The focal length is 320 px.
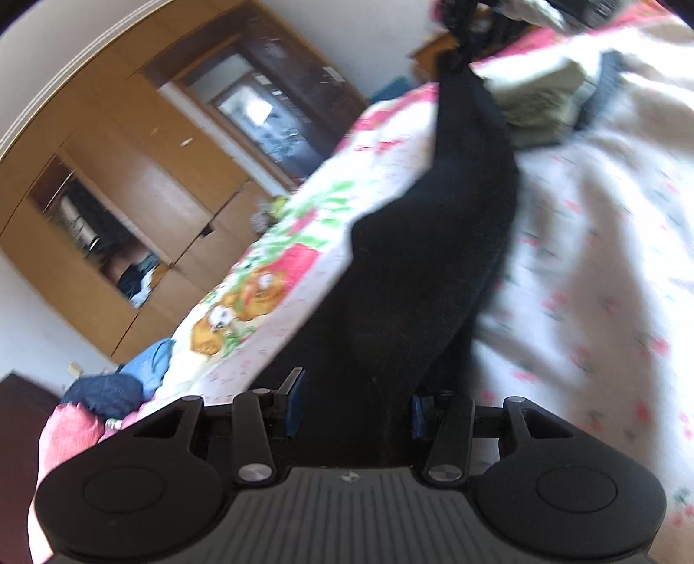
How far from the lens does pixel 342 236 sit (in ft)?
1.68

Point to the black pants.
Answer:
[456, 242]

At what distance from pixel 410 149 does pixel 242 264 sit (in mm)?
662

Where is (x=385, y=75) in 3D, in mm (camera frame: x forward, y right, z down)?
(2058, 287, -1734)

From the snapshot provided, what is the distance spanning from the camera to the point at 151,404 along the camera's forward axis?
56.7 cm

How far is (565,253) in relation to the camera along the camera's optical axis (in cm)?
16.3

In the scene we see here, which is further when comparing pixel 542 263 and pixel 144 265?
pixel 144 265

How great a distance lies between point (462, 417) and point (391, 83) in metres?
2.61

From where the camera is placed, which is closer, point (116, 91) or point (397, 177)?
point (397, 177)

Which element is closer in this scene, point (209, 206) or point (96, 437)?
point (96, 437)

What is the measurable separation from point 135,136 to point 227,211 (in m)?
0.92

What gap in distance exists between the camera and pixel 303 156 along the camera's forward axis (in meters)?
3.51

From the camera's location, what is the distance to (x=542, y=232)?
190 mm

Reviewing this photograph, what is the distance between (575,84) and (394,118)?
668 millimetres

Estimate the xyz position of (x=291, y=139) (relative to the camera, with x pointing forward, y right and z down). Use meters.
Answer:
(3.399, -0.664, -1.849)

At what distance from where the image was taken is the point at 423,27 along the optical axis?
1477 mm

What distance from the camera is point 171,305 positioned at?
6.578 feet

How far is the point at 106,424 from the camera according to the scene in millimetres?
708
